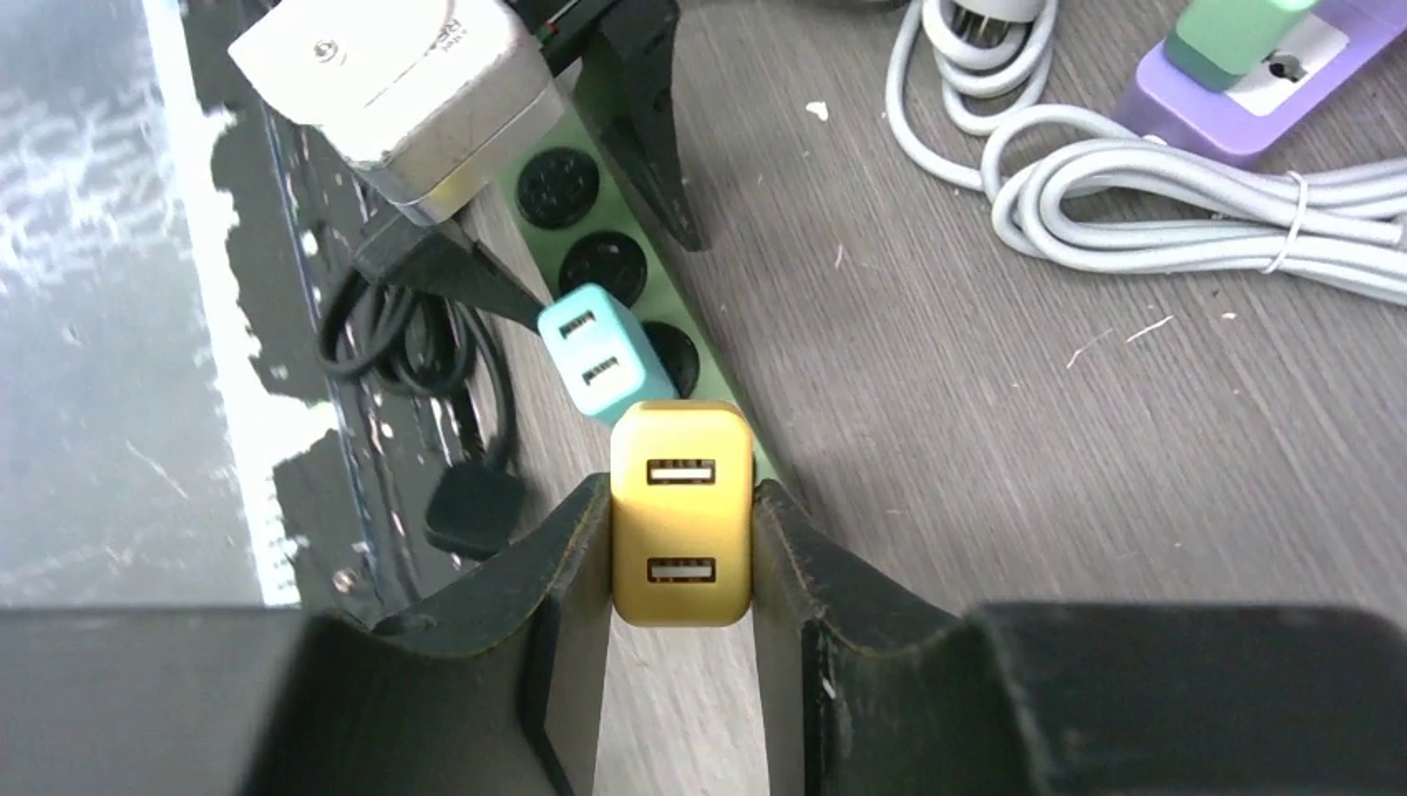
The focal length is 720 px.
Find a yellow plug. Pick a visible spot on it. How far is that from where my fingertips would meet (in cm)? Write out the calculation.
Where the fingertips would meet: pixel (680, 494), depth ≈ 14.9 cm
Yellow plug: pixel (681, 440), depth ≈ 12.8 cm
Ahead = object depth − fingertip depth = 12.8 − 14.9 = -2.1 cm
Right of the fingertips ≈ 0.1 cm
Down from the fingertips ≈ -1.2 cm
Total distance = √(ahead² + right² + down²) = √((-2.1)² + 0.1² + (-1.2)²) = 2.4 cm
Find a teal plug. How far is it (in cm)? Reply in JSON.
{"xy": [1223, 42], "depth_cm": 20.9}
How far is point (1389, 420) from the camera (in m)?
0.228
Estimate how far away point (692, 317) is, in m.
0.279
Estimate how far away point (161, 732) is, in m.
0.030
